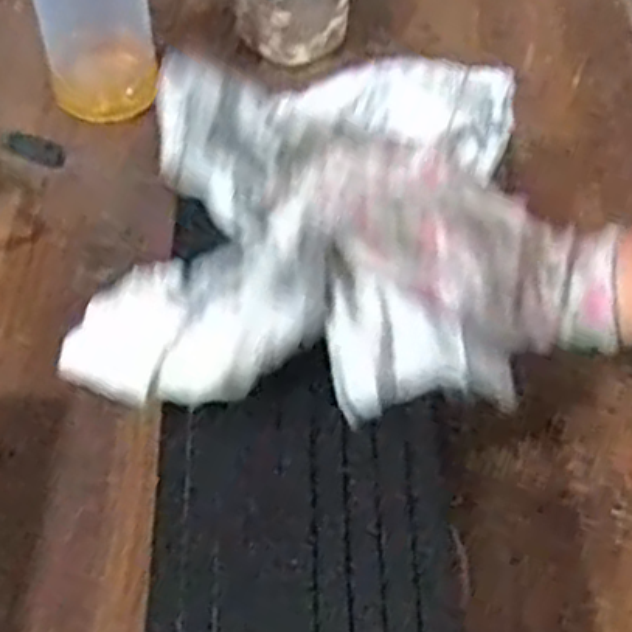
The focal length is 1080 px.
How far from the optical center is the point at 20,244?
1.983 ft

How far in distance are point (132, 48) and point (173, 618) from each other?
0.38m

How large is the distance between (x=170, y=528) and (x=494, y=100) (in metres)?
0.28

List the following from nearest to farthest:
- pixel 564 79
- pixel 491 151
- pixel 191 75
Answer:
pixel 191 75, pixel 491 151, pixel 564 79

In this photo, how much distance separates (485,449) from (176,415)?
17.8cm

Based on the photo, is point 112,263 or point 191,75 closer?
point 191,75

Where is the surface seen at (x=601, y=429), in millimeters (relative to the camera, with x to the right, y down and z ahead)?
(145, 58, 541)

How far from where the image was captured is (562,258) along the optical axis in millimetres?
484

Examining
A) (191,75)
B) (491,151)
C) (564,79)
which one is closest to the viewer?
(191,75)

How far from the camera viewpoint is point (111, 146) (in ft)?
2.18

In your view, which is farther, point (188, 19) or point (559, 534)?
point (188, 19)

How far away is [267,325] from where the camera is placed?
42.3 cm

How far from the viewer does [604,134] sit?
0.68m

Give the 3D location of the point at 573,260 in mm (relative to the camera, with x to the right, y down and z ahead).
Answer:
(117, -25, 485)

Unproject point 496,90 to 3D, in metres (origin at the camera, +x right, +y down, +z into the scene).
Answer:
(0.093, -0.116, 0.558)

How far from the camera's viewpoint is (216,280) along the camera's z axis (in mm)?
434

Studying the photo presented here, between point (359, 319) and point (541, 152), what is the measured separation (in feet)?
0.86

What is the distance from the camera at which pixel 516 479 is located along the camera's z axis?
524mm

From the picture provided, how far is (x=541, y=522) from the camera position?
20.10 inches

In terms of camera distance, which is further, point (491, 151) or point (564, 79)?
point (564, 79)

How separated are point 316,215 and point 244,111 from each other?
6.8 cm

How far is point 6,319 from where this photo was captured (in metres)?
0.57

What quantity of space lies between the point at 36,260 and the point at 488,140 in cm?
25.1
